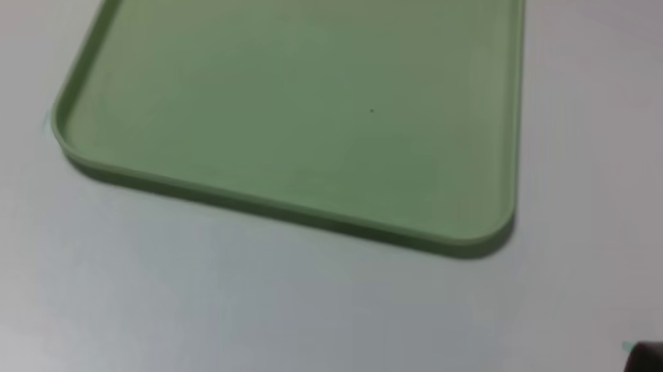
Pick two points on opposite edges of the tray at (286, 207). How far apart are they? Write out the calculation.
Physical size ≈ 26.4 cm
Edge pixels: (71, 73), (519, 90)
Size in pixels = √((519 - 71)² + (90 - 73)²) = 448 px
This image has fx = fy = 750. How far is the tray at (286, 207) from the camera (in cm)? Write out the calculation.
Distance from the camera = focal length · physical size / size in pixels = 750 · 26.4 / 448 = 44.2 cm
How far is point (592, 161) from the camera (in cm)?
43.5
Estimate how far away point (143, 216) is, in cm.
40.2
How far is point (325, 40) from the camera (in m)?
0.471
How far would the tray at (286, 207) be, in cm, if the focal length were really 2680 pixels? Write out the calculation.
Distance from the camera = focal length · physical size / size in pixels = 2680 · 26.4 / 448 = 157.9 cm
